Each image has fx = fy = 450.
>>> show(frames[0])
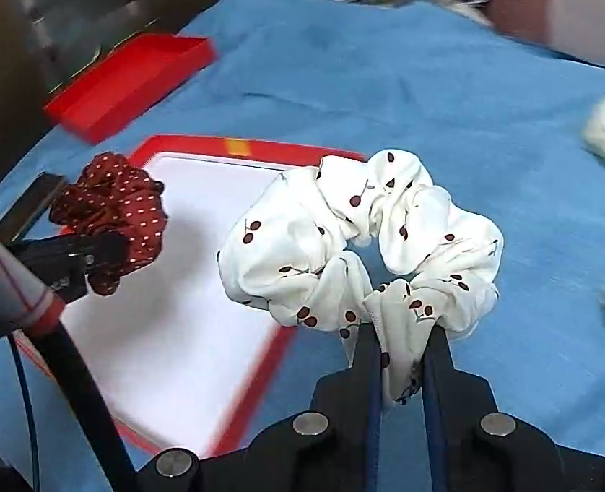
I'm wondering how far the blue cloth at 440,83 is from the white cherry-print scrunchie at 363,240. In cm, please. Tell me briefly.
approx 35.1 centimetres
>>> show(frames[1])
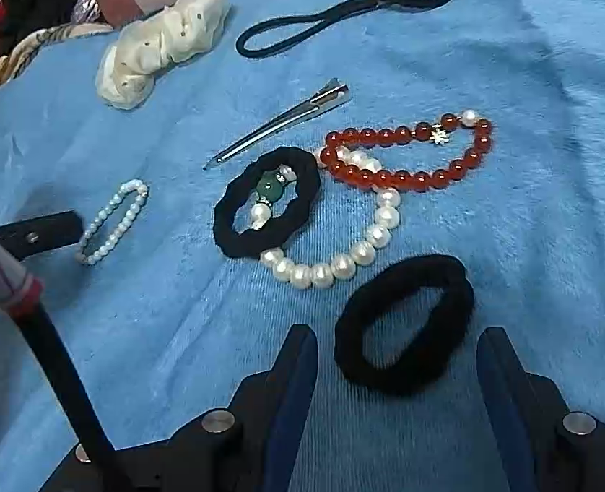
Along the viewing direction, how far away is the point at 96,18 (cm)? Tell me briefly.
That's 58.0 centimetres.
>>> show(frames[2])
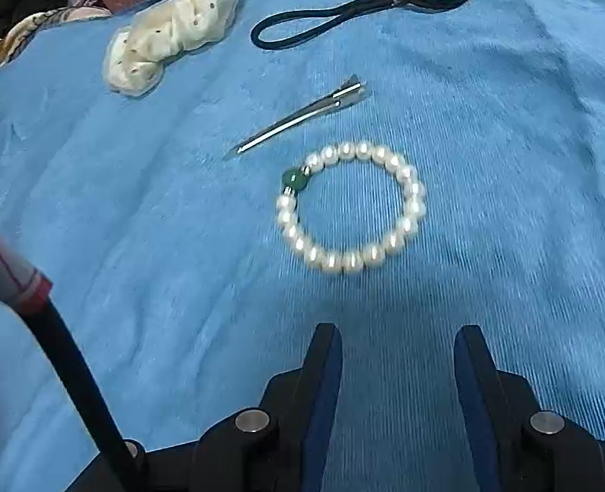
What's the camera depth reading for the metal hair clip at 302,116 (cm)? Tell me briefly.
It's about 23.0 centimetres away.
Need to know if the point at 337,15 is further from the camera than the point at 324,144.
Yes
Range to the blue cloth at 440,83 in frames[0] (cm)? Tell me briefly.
Estimated at 43.2 centimetres.
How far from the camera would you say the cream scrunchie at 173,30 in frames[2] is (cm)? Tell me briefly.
31.0 centimetres.
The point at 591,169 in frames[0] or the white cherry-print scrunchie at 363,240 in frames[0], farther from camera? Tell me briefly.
That's the point at 591,169 in frames[0].
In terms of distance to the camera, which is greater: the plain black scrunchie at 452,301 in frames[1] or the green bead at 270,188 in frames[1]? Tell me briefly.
The green bead, I'd say.
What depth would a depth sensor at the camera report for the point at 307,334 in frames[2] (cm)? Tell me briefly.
It's 17.4 centimetres away.
